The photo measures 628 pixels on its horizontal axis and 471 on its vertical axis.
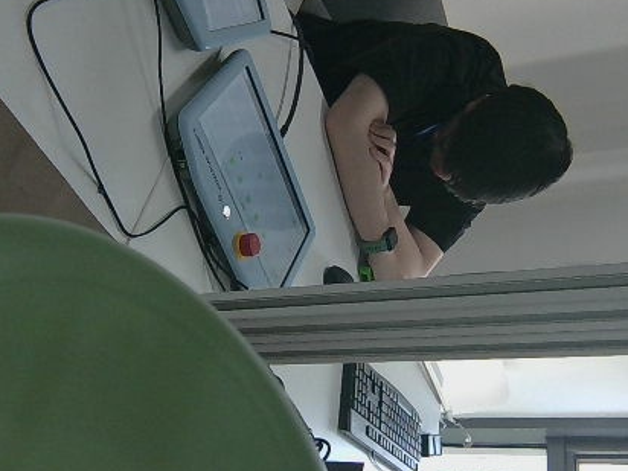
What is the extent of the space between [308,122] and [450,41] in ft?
1.219

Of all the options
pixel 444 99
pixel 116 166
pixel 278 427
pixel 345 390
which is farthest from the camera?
pixel 444 99

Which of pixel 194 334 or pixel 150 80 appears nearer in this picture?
pixel 194 334

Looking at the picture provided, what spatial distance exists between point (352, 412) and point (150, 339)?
1046 millimetres

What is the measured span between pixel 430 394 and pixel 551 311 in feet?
4.506

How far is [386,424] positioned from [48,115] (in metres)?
0.940

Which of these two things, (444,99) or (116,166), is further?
(444,99)

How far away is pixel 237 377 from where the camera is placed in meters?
0.171

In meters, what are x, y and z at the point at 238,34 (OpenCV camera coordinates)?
(-0.096, -0.255, 0.903)

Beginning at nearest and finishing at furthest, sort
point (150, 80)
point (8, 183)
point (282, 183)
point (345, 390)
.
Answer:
point (8, 183), point (150, 80), point (282, 183), point (345, 390)

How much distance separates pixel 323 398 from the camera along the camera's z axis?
1119 mm

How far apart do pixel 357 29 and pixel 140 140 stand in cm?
86.6

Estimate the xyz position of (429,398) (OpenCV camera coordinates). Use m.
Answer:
(0.282, 0.400, 1.733)

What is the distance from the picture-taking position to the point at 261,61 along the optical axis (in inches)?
40.74

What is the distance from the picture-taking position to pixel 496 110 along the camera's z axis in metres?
1.325

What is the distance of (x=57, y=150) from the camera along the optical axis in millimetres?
626

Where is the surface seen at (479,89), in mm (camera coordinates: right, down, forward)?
(323, -286, 1398)

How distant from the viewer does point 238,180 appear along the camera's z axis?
0.872 m

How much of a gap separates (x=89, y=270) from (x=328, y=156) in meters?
1.087

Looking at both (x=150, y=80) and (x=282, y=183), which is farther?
(x=282, y=183)

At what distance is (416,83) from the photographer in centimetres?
132.2

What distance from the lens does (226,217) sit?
83.4cm

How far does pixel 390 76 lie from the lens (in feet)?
4.238
